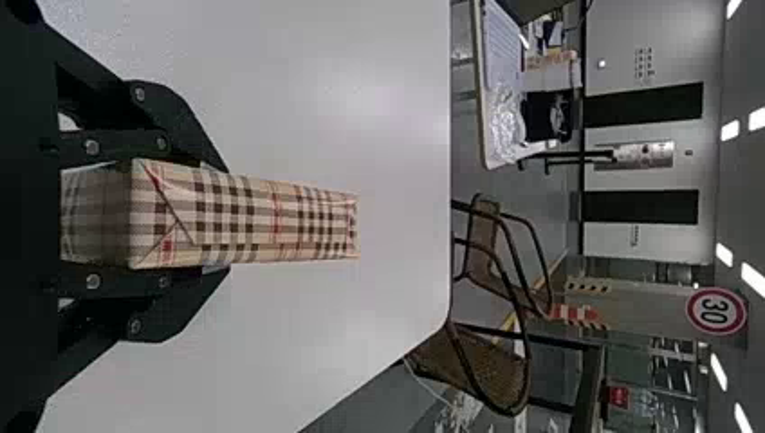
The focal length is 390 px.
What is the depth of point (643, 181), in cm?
869.7
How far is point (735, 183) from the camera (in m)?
6.796
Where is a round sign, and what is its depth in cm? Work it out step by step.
Pixel: (715, 307)
Edge pixels: (716, 289), (716, 334)
Size in pixels = 334 - 289 = 45 px
Real size ≈ 45.1 cm
Depth = focal length * real size / size in pixels = 390 * 45.1 / 45 = 390.9 cm
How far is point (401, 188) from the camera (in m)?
0.460
